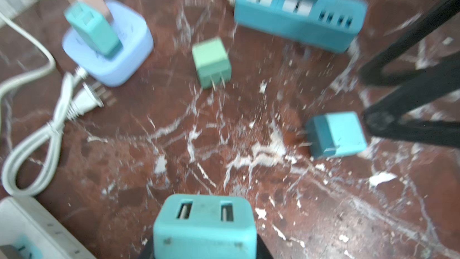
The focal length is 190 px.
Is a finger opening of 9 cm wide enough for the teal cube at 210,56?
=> yes
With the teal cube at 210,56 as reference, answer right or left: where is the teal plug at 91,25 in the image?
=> left
